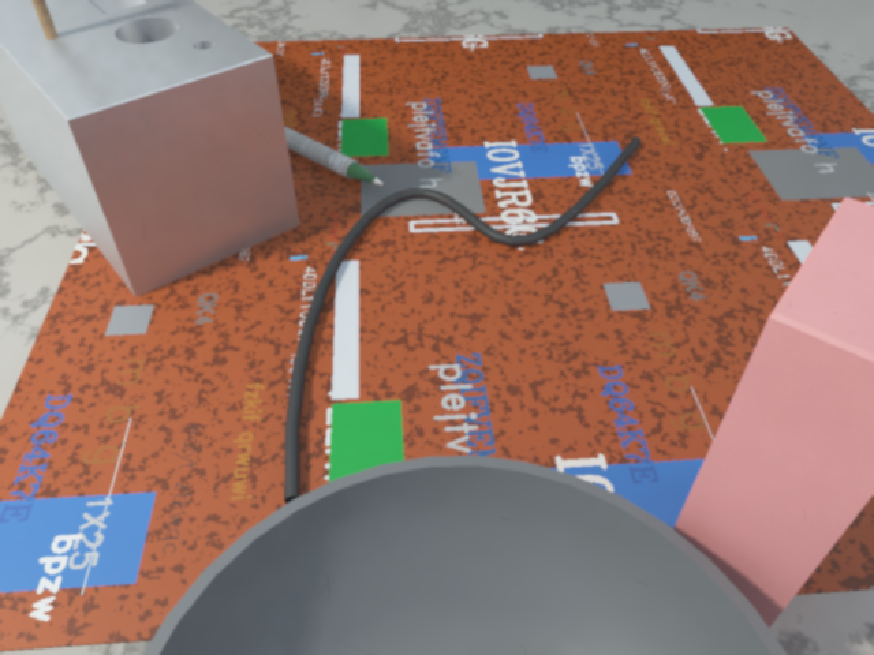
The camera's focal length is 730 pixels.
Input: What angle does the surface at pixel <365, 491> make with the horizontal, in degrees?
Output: ~71°
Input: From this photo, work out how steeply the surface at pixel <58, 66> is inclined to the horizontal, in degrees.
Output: ~0°
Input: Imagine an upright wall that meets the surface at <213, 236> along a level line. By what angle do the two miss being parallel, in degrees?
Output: ~0°
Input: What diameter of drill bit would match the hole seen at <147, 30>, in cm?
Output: ~2.3 centimeters
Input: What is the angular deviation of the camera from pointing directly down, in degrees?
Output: ~45°
